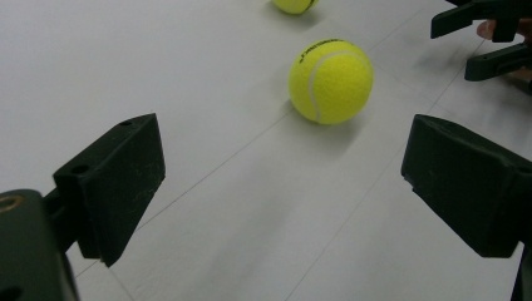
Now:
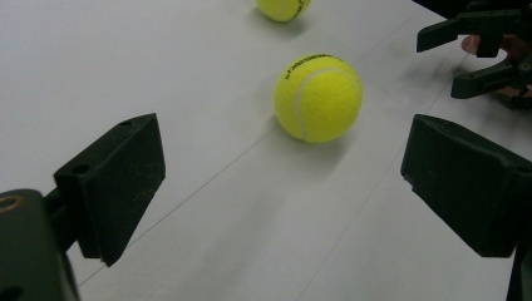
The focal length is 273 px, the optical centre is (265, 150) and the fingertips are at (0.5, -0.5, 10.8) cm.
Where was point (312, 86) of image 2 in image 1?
[325, 68]
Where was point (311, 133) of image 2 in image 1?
[324, 114]
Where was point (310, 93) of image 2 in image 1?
[323, 75]
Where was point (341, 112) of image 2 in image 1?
[353, 92]
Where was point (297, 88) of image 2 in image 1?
[311, 70]
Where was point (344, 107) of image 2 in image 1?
[356, 87]
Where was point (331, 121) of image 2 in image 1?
[344, 101]
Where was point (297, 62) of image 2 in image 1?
[311, 47]
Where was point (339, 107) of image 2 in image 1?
[351, 87]
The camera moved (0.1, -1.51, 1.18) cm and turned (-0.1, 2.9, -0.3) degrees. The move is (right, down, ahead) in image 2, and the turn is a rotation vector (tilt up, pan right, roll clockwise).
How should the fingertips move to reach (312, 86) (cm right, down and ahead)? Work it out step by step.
In image 1: (325, 68)
Lens distortion: small
With the camera's turn undone = (325, 68) rotated by (0.1, -2.9, 0.3) degrees = (311, 69)
Parallax in y = 69 - 86 = -17 px
Pixels from centre = 69 - 150 = -81 px
Depth = (focal length * move down - pixels from centre * move ahead) / parallax = (273 * (-1.51) - (-81) * 1.18) / (-17) = (-412.23 - (-95.58)) / (-17) = -316.65 / (-17) = 18.6 cm
Right of the camera = (x - centre x) * depth / focal length = (312 - 265) * 18.6 / 273 = 3.2 cm
Down from the camera = (y - centre y) * depth / focal length = (86 - 150) * 18.6 / 273 = -4.4 cm
Offset = (right, down, depth) - fingertips = (3.2, -4.4, 18.6) - (0.5, -0.5, 10.8) = (2.7, -3.9, 7.8) cm
Is that point where the fingertips would close? no
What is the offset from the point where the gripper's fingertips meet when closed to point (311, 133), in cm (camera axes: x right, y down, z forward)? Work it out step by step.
In image 1: (324, 114)
Lens distortion: small
With the camera's turn undone = (324, 114) rotated by (0.1, -2.9, 0.3) degrees = (310, 114)
Parallax in y = 114 - 133 = -19 px
Pixels from centre = 114 - 150 = -36 px
Depth = (focal length * move down - pixels from centre * move ahead) / parallax = (273 * (-1.51) - (-36) * 1.18) / (-19) = (-412.23 - (-42.48)) / (-19) = -369.75 / (-19) = 19.5 cm
Right of the camera = (x - centre x) * depth / focal length = (311 - 265) * 19.5 / 273 = 3.3 cm
Down from the camera = (y - centre y) * depth / focal length = (133 - 150) * 19.5 / 273 = -1.2 cm
Offset = (right, down, depth) - fingertips = (3.3, -1.2, 19.5) - (0.5, -0.5, 10.8) = (2.8, -0.7, 8.7) cm
Is that point where the fingertips would close? no
